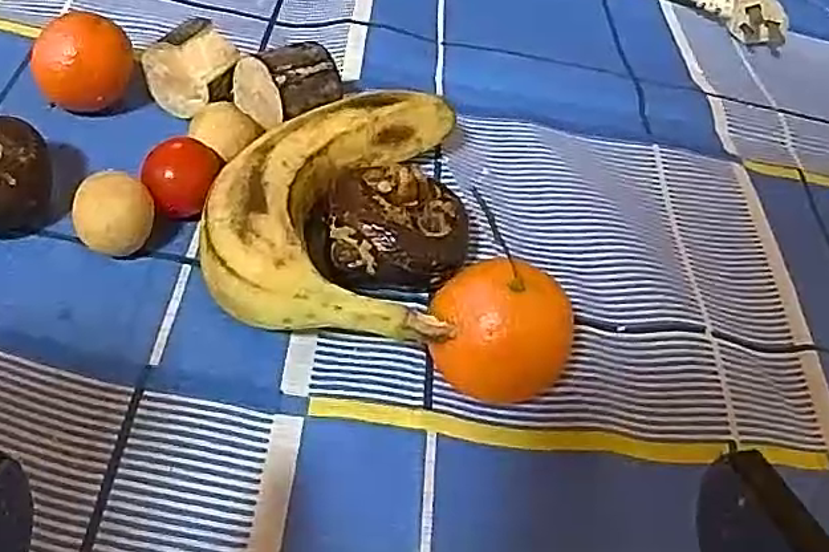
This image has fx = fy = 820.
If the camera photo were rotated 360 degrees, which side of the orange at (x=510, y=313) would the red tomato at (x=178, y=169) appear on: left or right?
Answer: left
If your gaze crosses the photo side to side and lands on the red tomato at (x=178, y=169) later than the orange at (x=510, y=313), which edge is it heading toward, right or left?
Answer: left
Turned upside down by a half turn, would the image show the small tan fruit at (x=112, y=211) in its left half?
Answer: no
